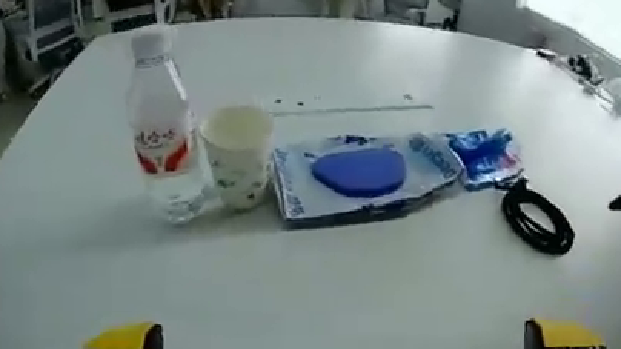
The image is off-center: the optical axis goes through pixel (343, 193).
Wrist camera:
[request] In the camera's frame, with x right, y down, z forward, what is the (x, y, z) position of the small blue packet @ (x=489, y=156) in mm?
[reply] (203, -39, 422)
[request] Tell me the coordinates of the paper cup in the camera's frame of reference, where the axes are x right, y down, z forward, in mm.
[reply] (-95, -45, 272)
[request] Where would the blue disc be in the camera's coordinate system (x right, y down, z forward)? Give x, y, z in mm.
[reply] (24, -12, 352)
